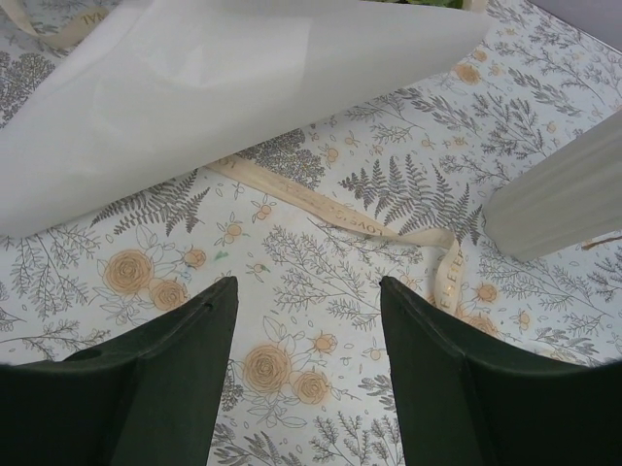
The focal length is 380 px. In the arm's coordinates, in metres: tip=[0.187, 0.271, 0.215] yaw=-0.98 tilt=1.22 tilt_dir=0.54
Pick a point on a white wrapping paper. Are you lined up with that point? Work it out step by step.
White wrapping paper: pixel (178, 84)
Where the gripper would land, going straight down: (279, 335)
Gap right in the image ~ -0.085 m
Gap up in the image ~ 0.169 m
Image right, in the arm's axes = (cos(yaw), sin(yaw)) = (cos(-0.98), sin(-0.98)) = (0.557, -0.830)
Image up, in the arm's axes = (-sin(yaw), cos(yaw)) = (0.830, 0.557)
Move = gap right * image right + gap up * image up = -0.085 * (0.557, -0.830) + 0.169 * (0.830, 0.557) = (0.093, 0.165) m
Goal = tip + move = (0.187, 0.271) + (0.093, 0.165) = (0.280, 0.436) m
Distance to move = sqrt(0.093**2 + 0.165**2) = 0.189 m
Lined up (within 0.02 m)? 0.189 >= 0.02, so no
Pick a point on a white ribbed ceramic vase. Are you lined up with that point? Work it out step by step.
White ribbed ceramic vase: pixel (565, 203)
Where the gripper would land, going straight down: (279, 335)
Gap right in the image ~ 0.220 m
Gap up in the image ~ 0.095 m
Image right, in the arm's axes = (cos(yaw), sin(yaw)) = (cos(-0.98), sin(-0.98)) = (0.557, -0.830)
Image up, in the arm's axes = (-sin(yaw), cos(yaw)) = (0.830, 0.557)
Move = gap right * image right + gap up * image up = 0.220 * (0.557, -0.830) + 0.095 * (0.830, 0.557) = (0.201, -0.130) m
Goal = tip + move = (0.187, 0.271) + (0.201, -0.130) = (0.388, 0.141) m
Distance to move = sqrt(0.201**2 + (-0.130)**2) = 0.239 m
Lined up (within 0.02 m)? 0.239 >= 0.02, so no
